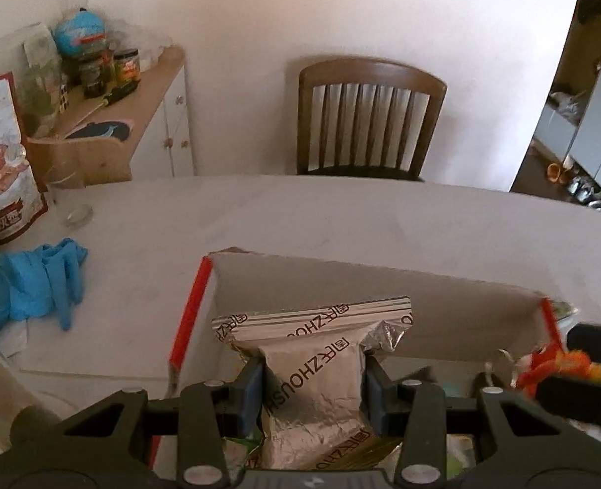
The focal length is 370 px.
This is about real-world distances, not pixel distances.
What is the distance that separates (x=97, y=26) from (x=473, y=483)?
101.3 cm

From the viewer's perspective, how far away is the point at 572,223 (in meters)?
0.491

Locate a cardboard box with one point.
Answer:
(366, 293)

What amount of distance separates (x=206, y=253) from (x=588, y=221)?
0.614 metres

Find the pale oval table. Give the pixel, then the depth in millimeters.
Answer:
(465, 233), 441 millimeters

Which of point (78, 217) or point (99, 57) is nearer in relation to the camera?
point (78, 217)

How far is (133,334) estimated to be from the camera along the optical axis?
1.009 feet

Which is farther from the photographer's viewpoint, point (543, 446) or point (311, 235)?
point (311, 235)

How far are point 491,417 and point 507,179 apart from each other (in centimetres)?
147.7

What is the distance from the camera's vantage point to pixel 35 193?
39.6cm

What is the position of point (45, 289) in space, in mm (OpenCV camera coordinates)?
(-251, 38, 299)

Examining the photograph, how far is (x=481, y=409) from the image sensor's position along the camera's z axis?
79mm

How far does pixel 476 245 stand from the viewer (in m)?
0.426

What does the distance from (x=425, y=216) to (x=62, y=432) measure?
458 mm

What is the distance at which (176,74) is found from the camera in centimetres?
79.6

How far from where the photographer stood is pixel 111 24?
0.750 metres

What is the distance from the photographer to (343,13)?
834 mm

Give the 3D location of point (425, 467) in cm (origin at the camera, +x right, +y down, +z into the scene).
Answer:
(2.3, 4.1, 5.7)

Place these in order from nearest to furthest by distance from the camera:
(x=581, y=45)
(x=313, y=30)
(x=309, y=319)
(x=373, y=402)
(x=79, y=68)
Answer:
(x=373, y=402)
(x=309, y=319)
(x=79, y=68)
(x=313, y=30)
(x=581, y=45)
